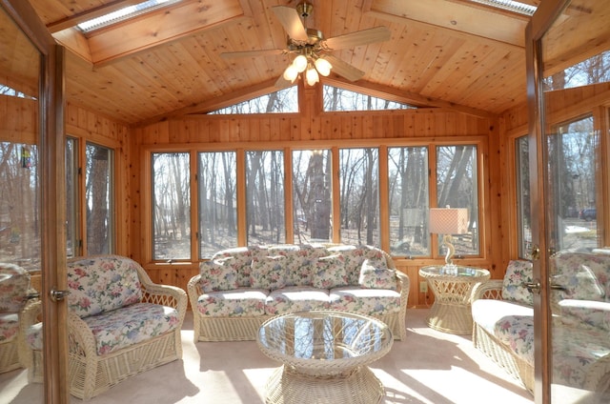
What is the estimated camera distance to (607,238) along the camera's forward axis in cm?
115

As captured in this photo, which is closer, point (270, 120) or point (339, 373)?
point (339, 373)

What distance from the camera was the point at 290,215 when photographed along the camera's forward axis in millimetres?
4445

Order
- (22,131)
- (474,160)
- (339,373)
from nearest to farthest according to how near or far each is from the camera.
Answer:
(22,131) < (339,373) < (474,160)

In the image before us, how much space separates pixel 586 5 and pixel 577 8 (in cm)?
4

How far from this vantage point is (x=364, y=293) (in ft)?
11.0

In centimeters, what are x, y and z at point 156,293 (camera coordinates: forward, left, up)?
(322, 138, -86)

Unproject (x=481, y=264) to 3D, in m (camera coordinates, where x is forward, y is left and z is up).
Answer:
(4.33, -2.22, -0.78)

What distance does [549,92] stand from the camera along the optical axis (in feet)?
4.76

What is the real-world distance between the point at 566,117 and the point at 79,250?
4.21m

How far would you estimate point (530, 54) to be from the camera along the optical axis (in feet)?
5.22

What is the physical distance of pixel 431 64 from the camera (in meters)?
3.57

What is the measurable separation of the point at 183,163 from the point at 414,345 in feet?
11.4

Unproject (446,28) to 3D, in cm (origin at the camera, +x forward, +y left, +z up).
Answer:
(281, -115, 142)

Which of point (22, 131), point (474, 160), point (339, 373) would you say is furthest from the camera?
point (474, 160)

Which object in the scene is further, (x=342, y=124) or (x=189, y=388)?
(x=342, y=124)

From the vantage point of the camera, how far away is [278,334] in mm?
2502

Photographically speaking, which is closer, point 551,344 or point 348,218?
point 551,344

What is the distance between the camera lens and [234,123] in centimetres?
451

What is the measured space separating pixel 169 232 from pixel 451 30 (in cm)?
389

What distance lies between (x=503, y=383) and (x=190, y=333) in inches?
112

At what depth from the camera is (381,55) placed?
3686mm

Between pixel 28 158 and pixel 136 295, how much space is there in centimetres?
219
